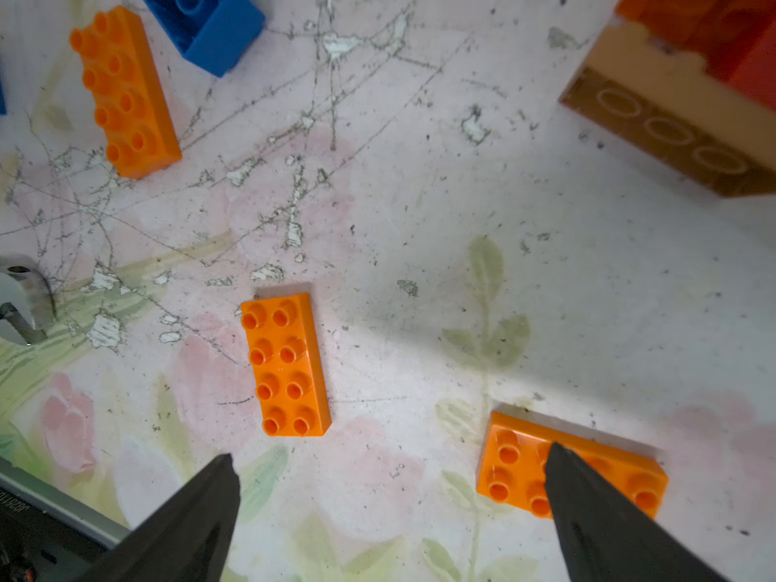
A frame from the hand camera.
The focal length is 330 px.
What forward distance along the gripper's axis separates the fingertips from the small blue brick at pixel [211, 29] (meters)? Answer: 0.087 meters.
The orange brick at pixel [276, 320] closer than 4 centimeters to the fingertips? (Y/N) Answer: N
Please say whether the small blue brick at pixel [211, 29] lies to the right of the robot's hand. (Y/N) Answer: N
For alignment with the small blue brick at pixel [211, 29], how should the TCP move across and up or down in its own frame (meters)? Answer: Left 0.069 meters, then up 0.113 meters.
